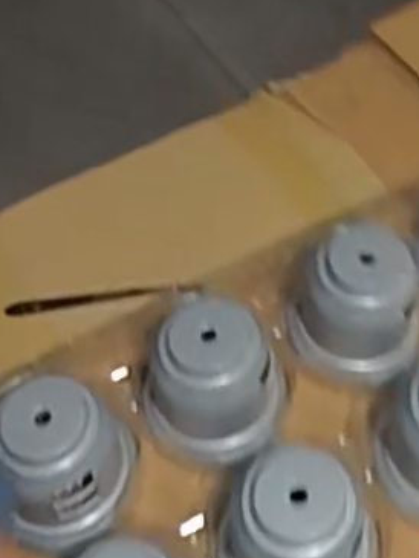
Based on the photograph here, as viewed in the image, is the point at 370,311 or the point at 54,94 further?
the point at 54,94

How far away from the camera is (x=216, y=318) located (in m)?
0.565

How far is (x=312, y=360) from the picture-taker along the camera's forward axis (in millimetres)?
625

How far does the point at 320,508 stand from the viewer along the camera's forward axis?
506 mm

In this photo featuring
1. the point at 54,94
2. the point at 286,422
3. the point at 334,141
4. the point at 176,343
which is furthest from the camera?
the point at 54,94

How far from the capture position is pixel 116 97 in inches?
78.20

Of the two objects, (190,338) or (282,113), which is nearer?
(190,338)

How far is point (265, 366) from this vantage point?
1.899 ft

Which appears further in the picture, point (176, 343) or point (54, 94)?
point (54, 94)

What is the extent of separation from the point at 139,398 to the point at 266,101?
28.6 centimetres

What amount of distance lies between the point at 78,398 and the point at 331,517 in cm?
15.5

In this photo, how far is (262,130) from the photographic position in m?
0.751

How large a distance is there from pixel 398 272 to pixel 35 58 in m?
1.567

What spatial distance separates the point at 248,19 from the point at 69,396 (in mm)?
1600

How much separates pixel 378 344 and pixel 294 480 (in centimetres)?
12.8

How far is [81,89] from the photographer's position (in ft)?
6.553

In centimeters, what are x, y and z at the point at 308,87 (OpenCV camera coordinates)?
(8.3, -16.1, 77.7)

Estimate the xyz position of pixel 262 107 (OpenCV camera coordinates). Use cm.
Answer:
(4.4, -14.2, 76.8)

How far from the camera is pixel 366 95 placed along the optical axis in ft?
2.482

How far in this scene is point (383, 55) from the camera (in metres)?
0.788

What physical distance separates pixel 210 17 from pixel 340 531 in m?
1.657

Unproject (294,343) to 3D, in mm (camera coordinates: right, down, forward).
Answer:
(56, 41, 630)

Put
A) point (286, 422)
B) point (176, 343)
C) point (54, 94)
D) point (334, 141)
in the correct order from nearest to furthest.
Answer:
point (176, 343) → point (286, 422) → point (334, 141) → point (54, 94)
